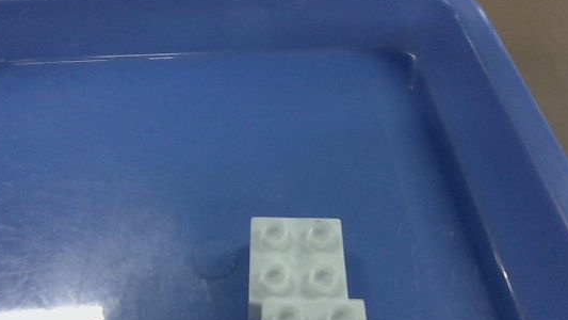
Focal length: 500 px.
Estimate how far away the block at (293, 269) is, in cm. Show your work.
Real size ≈ 3.1 cm
Opposite edges: (249, 269), (344, 269)
Size in the image = 344 − 249 = 95 px
Distance = focal length × real size / size in the image = 500 × 3.1 / 95 = 16.3 cm
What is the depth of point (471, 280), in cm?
18.5
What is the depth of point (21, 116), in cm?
21.6
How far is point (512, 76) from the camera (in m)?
0.206
